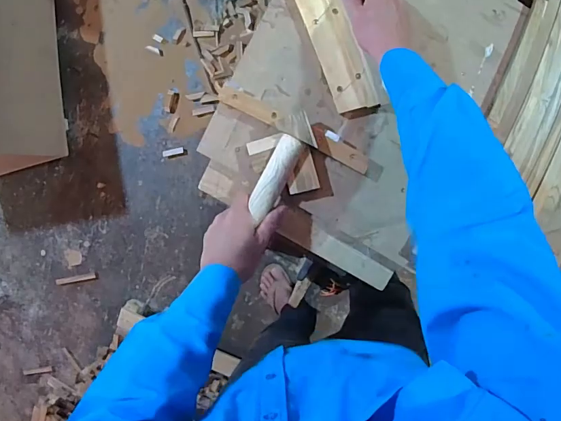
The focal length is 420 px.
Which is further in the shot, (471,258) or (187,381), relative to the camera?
(187,381)

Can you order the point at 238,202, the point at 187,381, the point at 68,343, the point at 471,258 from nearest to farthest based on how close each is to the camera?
the point at 471,258
the point at 187,381
the point at 238,202
the point at 68,343

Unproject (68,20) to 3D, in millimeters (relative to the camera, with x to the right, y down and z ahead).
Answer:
(-889, -843, 1520)

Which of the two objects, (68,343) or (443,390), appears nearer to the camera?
(443,390)

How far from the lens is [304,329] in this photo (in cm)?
129.4

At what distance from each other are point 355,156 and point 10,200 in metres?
1.665

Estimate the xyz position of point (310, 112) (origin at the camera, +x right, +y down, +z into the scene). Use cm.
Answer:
(4.6, -14.4, 61.0)

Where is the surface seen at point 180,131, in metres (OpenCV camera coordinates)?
(-0.364, -0.295, 1.498)

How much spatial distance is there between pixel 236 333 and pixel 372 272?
1.000 m

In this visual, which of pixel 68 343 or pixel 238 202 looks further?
pixel 68 343

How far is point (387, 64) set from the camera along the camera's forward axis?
48.5cm

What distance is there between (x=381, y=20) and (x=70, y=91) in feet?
4.778

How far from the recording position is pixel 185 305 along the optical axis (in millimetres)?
495

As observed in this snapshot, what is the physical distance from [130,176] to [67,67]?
1.898 ft

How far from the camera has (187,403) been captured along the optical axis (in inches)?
16.48

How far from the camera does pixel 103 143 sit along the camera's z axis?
5.027ft

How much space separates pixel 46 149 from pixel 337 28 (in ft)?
4.234

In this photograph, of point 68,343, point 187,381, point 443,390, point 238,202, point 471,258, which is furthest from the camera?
point 68,343

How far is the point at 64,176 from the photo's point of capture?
1570 mm

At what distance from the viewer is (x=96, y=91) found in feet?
4.968

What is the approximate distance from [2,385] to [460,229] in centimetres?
226.8

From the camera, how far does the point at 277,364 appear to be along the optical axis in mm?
461

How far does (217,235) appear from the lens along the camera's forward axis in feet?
1.908
